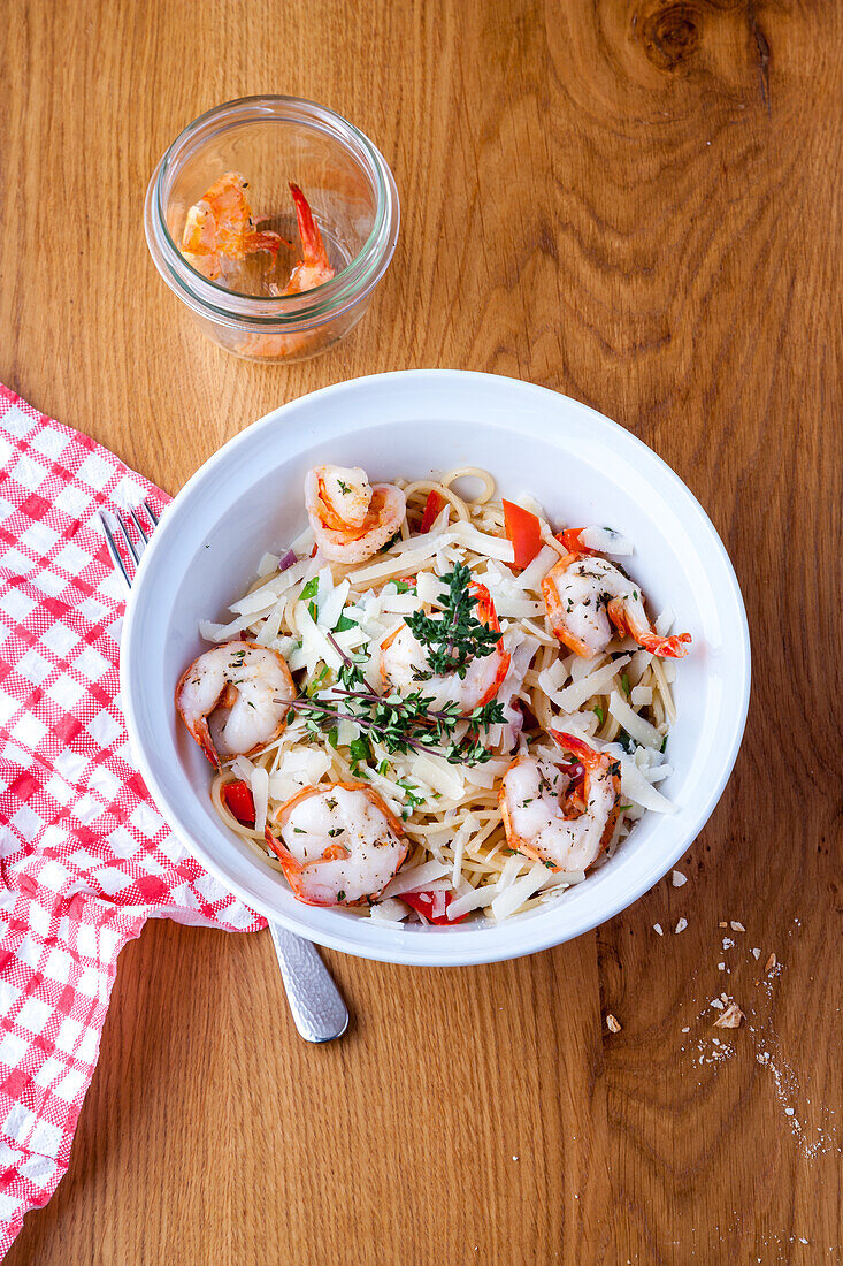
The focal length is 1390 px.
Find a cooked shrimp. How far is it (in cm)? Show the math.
Location: (600, 608)
Opposite edges: (545, 577), (682, 655)
Size in the image = √((682 - 545)² + (655 - 577)²) = 158 px
Actual size ≈ 5.1 cm
Distance = focal length × actual size / size in the image = 1390 × 5.1 / 158 = 44.9 cm
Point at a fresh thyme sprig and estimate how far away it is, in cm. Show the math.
Location: (398, 717)
Opposite edges: (289, 701), (489, 752)
Size in the image = √((489 - 289)² + (752 - 701)²) = 206 px
Actual size ≈ 6.5 cm
Distance = focal length × actual size / size in the image = 1390 × 6.5 / 206 = 43.9 cm
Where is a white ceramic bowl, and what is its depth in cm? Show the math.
Location: (420, 445)
Opposite edges: (132, 593), (744, 643)
Size in the image = √((744 - 132)² + (643 - 593)²) = 614 px
Actual size ≈ 20.1 cm
Distance = focal length × actual size / size in the image = 1390 × 20.1 / 614 = 45.5 cm
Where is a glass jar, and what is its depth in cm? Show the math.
Location: (268, 175)
Opposite edges: (261, 97), (297, 359)
Size in the image = √((297 - 261)² + (359 - 97)²) = 264 px
Actual size ≈ 9.8 cm
Distance = focal length × actual size / size in the image = 1390 × 9.8 / 264 = 51.6 cm
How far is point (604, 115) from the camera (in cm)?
53.2
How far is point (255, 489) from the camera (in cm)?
46.2
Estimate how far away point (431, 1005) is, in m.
0.497
